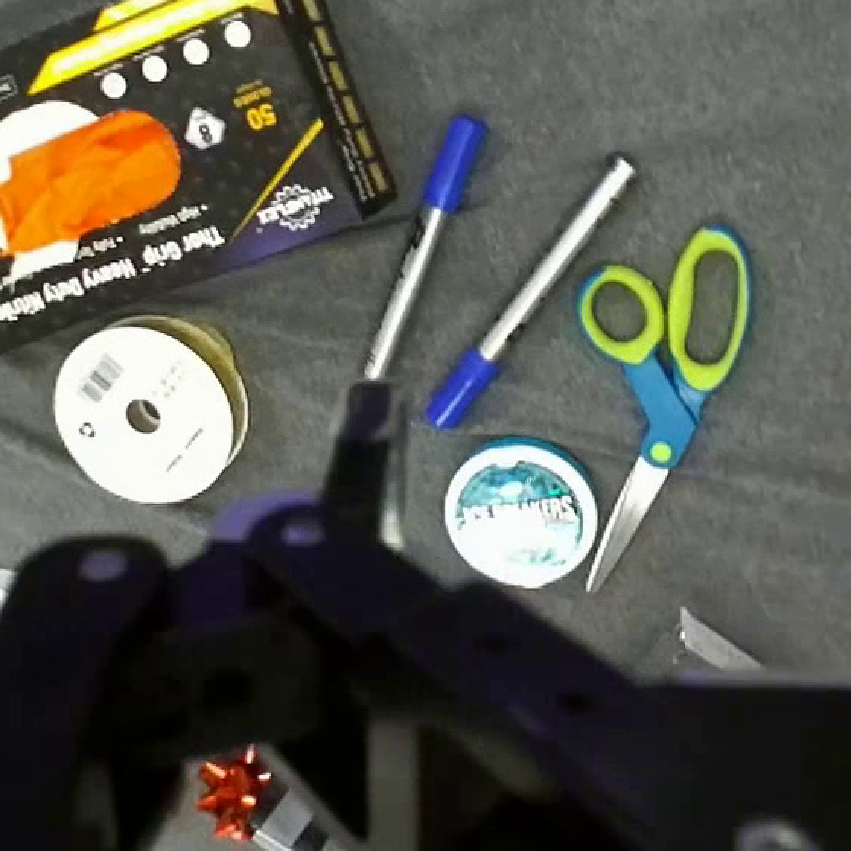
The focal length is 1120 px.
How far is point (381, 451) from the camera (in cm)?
13.4
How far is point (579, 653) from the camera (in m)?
0.091
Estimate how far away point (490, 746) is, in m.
0.083
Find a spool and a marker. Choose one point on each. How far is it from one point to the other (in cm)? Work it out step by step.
Spool: pixel (152, 404), depth ≈ 59.0 cm
Marker: pixel (471, 376), depth ≈ 56.2 cm
Offset in the image plane ≈ 16.9 cm
Depth offset = 59.0 - 56.2 = 2.8 cm
Straight-line distance = √(offset in the image plane² + depth offset²) = √(16.9² + 2.8²) = 17.1 cm
